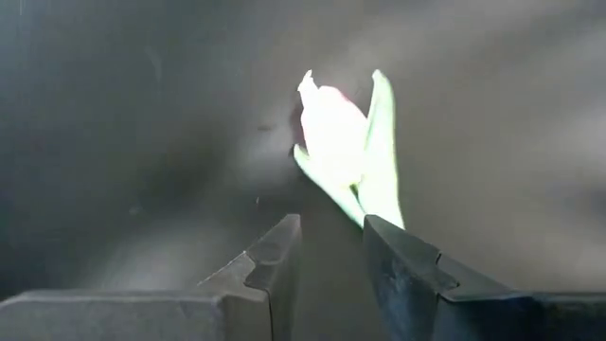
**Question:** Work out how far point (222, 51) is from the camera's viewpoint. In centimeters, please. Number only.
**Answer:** 16.1

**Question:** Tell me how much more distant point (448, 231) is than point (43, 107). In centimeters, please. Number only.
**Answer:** 6.3

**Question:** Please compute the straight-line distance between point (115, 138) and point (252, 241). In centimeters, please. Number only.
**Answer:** 8.8

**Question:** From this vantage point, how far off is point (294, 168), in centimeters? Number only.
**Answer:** 17.6

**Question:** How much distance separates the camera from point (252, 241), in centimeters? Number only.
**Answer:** 17.4

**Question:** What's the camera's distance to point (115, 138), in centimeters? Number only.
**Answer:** 15.2

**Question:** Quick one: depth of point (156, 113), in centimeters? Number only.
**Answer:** 15.6

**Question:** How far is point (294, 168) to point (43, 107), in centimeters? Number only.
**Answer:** 12.5

